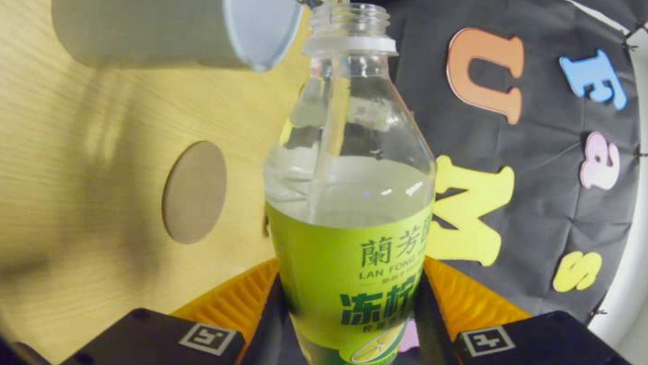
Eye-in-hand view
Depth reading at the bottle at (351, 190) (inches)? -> about 3.4 in
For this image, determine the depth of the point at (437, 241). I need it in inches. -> about 30.0 in
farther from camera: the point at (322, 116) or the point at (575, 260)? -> the point at (575, 260)
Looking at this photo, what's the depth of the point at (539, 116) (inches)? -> about 28.5 in
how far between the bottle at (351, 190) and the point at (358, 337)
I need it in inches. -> about 3.1 in
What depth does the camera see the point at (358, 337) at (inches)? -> about 4.4 in
